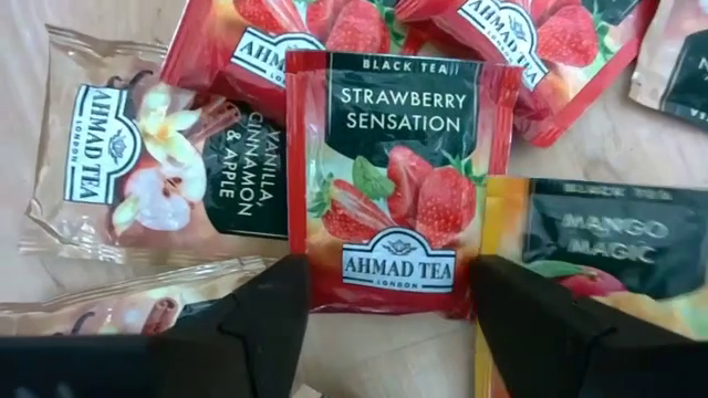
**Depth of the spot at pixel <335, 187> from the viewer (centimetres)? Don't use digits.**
nine centimetres

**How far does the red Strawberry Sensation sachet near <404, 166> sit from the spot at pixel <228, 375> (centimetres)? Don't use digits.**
six centimetres

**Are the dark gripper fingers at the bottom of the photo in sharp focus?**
No, the dark gripper fingers look blurry.

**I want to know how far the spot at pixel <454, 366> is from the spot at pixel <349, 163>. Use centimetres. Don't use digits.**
seven centimetres

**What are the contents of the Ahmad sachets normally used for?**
They are steeped in hot water to make a cup of tea.

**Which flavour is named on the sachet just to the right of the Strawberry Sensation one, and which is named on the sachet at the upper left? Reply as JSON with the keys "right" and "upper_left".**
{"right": "Mango Magic", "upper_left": "Vanilla, Cinnamon & Apple"}

